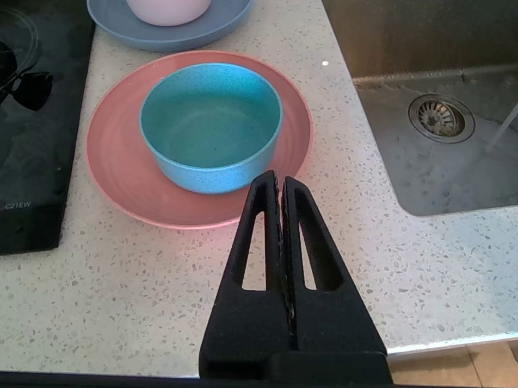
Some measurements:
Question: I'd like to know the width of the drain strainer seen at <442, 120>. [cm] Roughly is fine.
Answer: about 11 cm

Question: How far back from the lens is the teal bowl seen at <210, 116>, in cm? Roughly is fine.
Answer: about 32 cm

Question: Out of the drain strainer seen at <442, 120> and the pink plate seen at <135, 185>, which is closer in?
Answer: the pink plate

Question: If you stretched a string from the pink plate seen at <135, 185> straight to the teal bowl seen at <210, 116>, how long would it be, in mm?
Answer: about 92 mm

